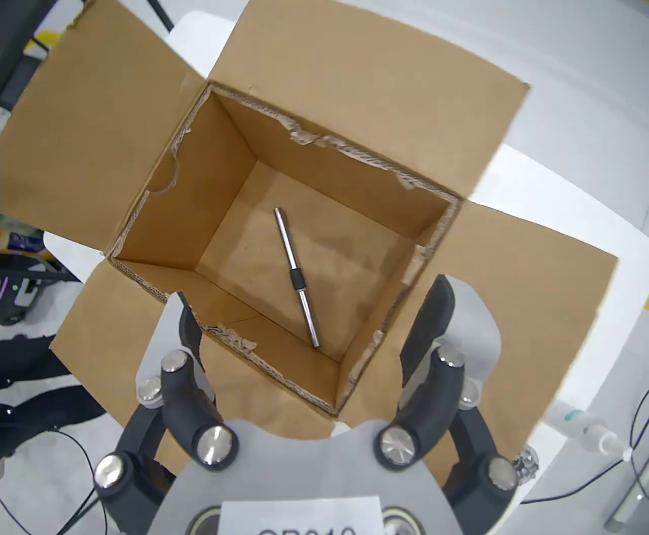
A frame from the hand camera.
1. Work out how far the spot at (x=188, y=128) is from the spot at (x=449, y=392).
(A) 69 cm (B) 245 cm (C) 130 cm (D) 36 cm
(D)
2. Which of the spot at (x=449, y=392) and the spot at (x=96, y=231) is at the front, depth-wise?
(A) the spot at (x=96, y=231) (B) the spot at (x=449, y=392)
(B)
3. How far is the spot at (x=82, y=409) from me, looking through this camera?
(A) 342 cm (B) 129 cm (C) 79 cm (D) 210 cm
(C)
4. From this vantage point, how far off is the spot at (x=244, y=243)?
(A) 29 cm (B) 41 cm
(B)
5. Which sits further from the lens, the spot at (x=511, y=31) or the spot at (x=64, y=179)?
(A) the spot at (x=64, y=179) (B) the spot at (x=511, y=31)
(B)
6. distance from camera to the spot at (x=188, y=128)?
(A) 29 cm (B) 15 cm (C) 57 cm (D) 8 cm
(A)
7. The spot at (x=244, y=243) is how far from the spot at (x=64, y=179)?
(A) 47 cm (B) 23 cm
(B)
